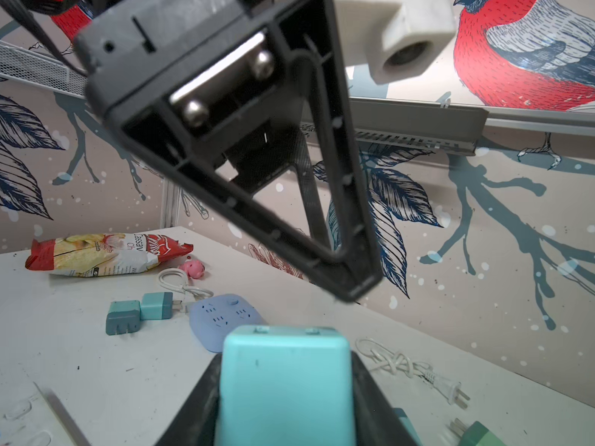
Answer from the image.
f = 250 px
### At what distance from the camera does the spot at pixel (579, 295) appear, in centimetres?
47.0 centimetres

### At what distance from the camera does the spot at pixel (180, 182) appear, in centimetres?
6.6 centimetres

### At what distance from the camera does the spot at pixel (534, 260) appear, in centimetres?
49.3 centimetres

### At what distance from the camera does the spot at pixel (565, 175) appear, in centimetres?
46.2 centimetres

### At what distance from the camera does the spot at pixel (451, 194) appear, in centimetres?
54.2 centimetres

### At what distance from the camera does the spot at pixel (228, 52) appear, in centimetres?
6.3 centimetres

